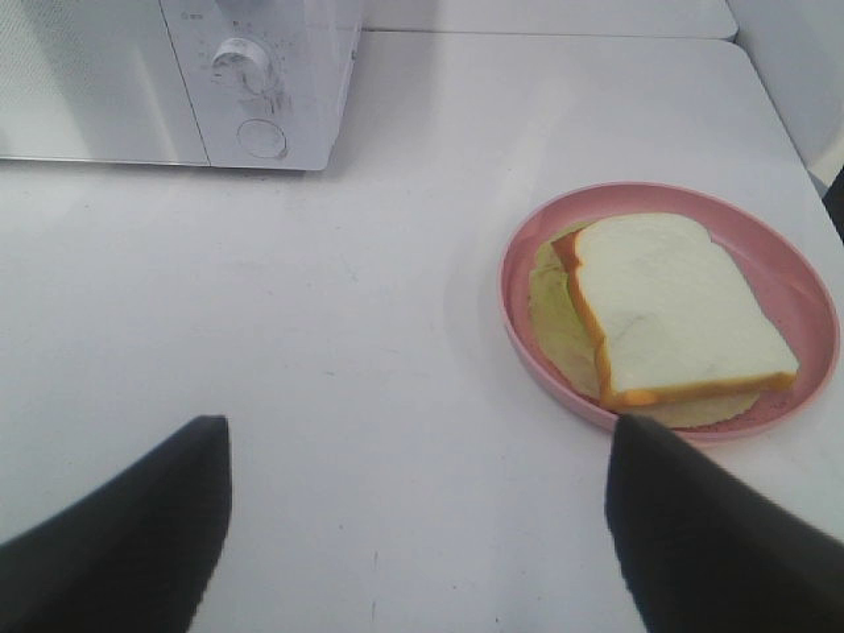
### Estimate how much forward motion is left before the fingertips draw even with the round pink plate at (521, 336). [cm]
roughly 28.0 cm

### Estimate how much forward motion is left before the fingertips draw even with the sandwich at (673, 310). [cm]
roughly 24.9 cm

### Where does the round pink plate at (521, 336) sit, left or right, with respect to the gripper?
right

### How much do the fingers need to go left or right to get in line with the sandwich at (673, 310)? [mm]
151 mm to the right

